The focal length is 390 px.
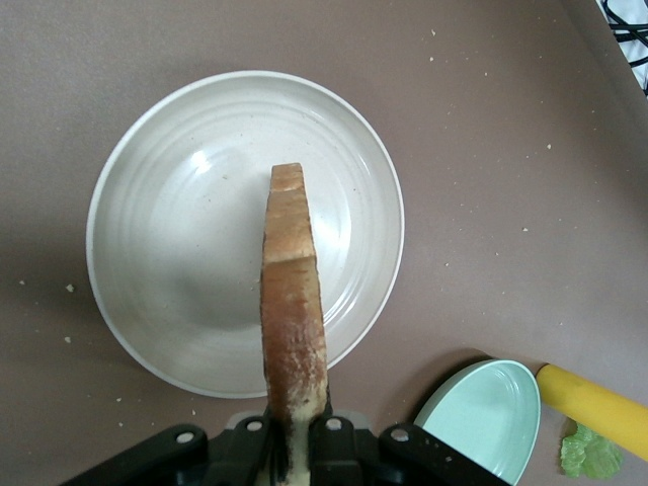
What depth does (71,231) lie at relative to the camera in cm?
20.7

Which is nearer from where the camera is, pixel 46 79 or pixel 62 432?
pixel 46 79

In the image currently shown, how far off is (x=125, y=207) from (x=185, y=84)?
7.8cm

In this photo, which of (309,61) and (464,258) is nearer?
(309,61)

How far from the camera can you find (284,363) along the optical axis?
10.9cm

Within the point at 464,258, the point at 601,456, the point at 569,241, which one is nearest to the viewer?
the point at 464,258

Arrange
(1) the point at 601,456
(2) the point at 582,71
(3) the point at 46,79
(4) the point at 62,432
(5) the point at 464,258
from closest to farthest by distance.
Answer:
(3) the point at 46,79, (4) the point at 62,432, (5) the point at 464,258, (2) the point at 582,71, (1) the point at 601,456

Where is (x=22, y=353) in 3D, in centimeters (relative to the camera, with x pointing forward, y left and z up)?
(20.6, 16.1, -5.6)

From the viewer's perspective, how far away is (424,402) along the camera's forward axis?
0.380 metres

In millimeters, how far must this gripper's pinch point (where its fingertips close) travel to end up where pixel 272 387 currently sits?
56

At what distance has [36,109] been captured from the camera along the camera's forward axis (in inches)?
7.51

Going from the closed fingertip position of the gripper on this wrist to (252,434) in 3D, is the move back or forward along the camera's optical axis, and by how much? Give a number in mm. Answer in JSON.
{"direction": "back", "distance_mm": 52}

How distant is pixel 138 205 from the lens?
0.691ft

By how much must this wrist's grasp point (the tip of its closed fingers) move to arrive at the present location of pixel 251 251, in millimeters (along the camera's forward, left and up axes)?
(88, 38, 60)

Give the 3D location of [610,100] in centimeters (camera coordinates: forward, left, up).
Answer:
(44.1, -32.0, 16.6)

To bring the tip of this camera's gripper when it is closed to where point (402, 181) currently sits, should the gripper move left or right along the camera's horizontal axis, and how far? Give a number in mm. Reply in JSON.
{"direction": "right", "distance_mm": 70}

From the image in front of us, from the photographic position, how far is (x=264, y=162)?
0.809ft

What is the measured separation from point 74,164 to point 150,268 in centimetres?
6.6

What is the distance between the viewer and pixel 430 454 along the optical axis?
0.335 feet

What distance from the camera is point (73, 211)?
0.206m

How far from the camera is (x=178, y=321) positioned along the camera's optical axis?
0.764 ft

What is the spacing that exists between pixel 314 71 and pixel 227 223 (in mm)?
116

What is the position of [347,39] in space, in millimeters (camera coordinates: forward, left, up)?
(267, -14, 142)

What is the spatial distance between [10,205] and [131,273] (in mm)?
64

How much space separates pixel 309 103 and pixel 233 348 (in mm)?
163

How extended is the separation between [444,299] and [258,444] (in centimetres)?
28.8

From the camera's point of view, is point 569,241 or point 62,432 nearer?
point 62,432
